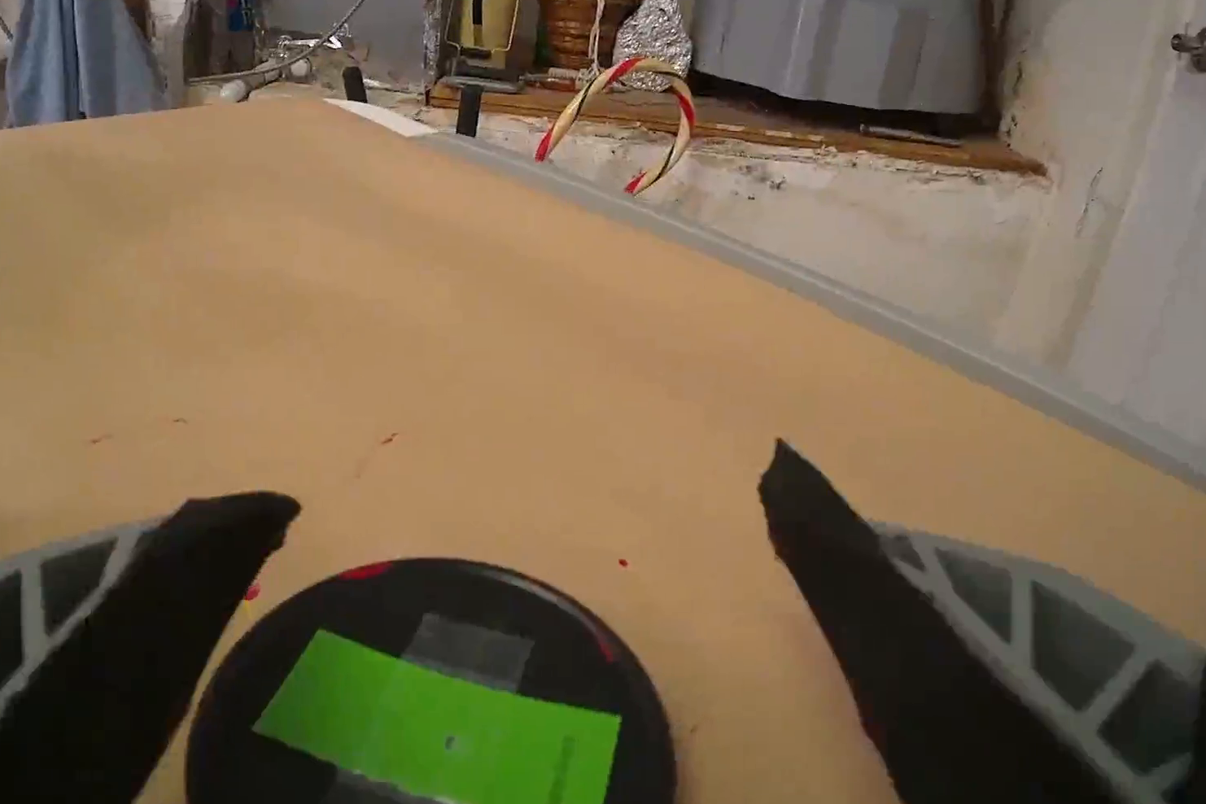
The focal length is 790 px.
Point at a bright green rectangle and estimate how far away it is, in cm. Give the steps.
Pixel: (495, 753)
Opposite edges: (420, 796), (455, 677)
Size in the image = sqrt((455 - 420)^2 + (796 - 677)^2) = 124 px
Real size ≈ 1.9 cm
Distance = focal length * real size / size in the image = 790 * 1.9 / 124 = 12.1 cm
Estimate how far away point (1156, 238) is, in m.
1.114
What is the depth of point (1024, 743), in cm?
6.0
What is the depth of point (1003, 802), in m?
0.061
